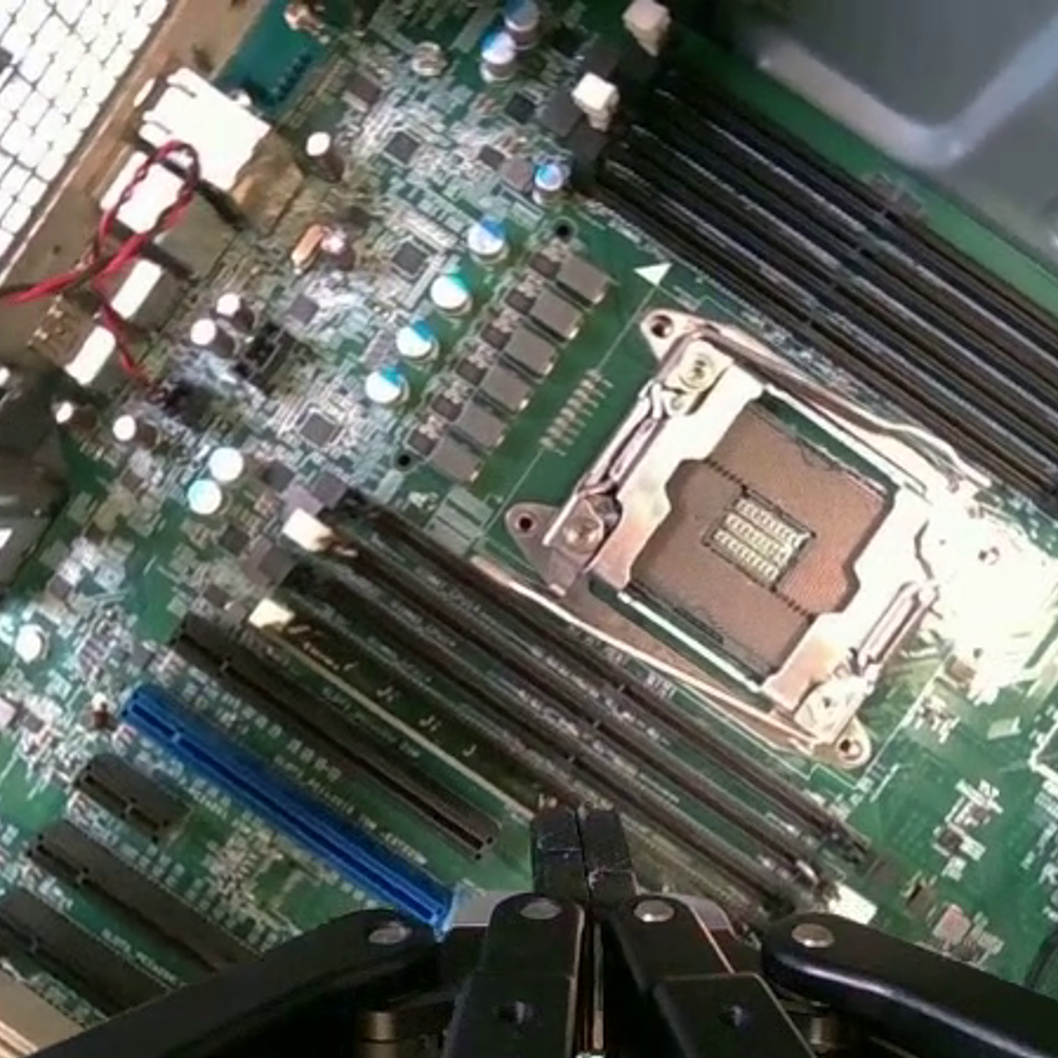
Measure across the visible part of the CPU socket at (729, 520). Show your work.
True size ≈ 8.3 cm
Endpoints: (604, 450), (918, 627)
Size in the image = √((918 − 604)² + (627 − 450)²) = 360 px
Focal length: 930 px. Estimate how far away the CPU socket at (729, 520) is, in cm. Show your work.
Depth = focal length × true size / size in the image = 930 × 8.3 / 360 = 21.4 cm
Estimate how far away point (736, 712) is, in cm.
21.7
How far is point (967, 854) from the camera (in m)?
0.218
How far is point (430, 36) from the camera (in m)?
0.219
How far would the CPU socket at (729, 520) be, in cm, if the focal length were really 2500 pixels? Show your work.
Depth = focal length × true size / size in the image = 2500 × 8.3 / 360 = 57.6 cm
